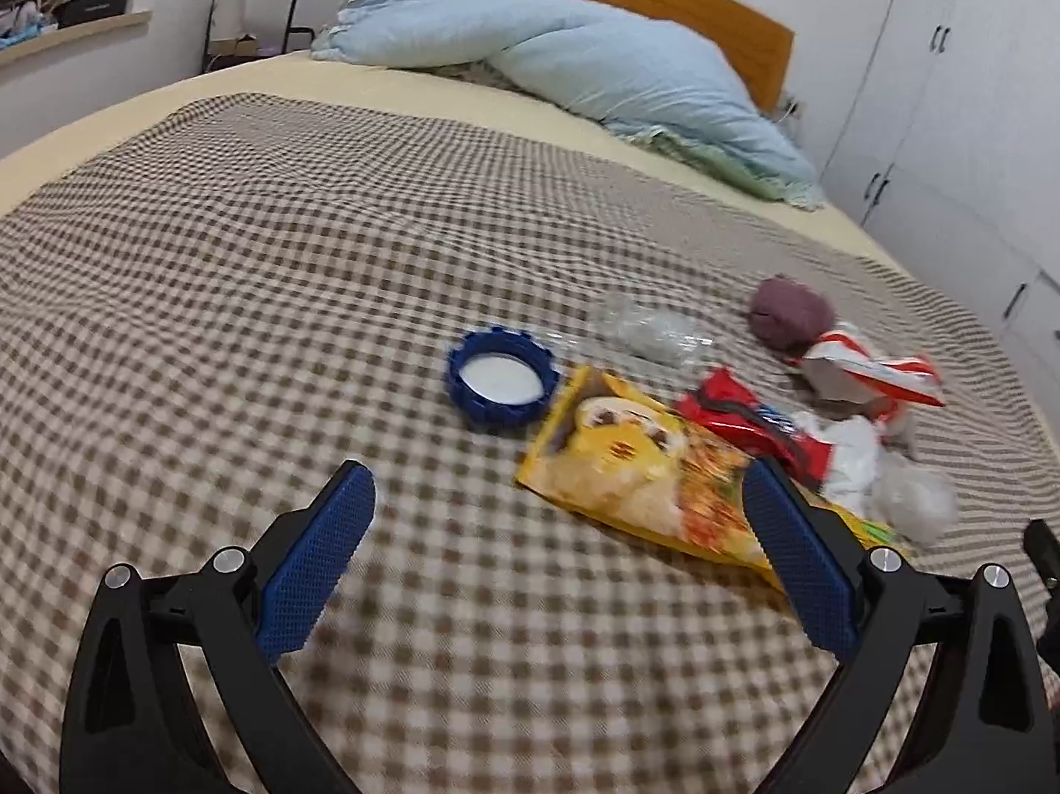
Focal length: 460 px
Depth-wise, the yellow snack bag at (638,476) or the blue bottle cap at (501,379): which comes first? the yellow snack bag
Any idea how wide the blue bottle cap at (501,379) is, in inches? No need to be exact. about 2 in
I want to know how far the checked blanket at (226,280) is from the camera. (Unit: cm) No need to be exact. about 23 cm
